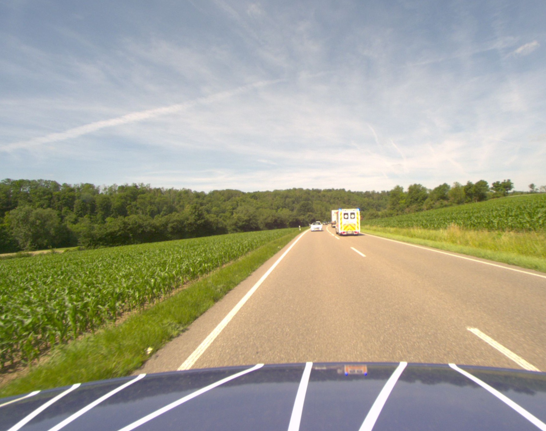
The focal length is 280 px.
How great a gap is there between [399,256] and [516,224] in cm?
871

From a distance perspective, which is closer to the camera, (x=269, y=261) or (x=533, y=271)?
(x=533, y=271)

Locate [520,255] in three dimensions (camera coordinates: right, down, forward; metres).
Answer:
(9.76, 1.55, 9.70)

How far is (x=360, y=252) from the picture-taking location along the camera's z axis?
44.8 feet

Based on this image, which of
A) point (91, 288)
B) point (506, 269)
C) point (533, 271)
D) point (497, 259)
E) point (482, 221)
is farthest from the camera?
point (482, 221)

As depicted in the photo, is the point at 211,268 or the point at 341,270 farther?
the point at 211,268

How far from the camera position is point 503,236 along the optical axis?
1264 cm

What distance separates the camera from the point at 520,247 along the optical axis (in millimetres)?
10064

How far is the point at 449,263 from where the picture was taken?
9163mm

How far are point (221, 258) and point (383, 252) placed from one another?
27.1ft

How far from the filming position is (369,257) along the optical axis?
1168cm

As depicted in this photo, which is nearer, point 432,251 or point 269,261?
point 269,261

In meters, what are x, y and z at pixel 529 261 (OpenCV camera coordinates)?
(8.38, 1.50, 7.98)

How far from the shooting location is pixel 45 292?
12240 mm

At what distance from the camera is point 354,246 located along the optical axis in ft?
55.5

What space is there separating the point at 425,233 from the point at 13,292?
23970 millimetres

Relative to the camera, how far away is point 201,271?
474 inches

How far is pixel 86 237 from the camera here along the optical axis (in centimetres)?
7874

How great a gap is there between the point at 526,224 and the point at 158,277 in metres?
18.0

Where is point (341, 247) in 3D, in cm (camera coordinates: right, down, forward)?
(418, 193, 1616)

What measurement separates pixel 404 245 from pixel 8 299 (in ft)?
61.2

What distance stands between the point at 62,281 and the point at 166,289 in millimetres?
8270

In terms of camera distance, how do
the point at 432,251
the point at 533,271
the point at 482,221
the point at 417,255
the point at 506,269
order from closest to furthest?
the point at 533,271 → the point at 506,269 → the point at 417,255 → the point at 432,251 → the point at 482,221
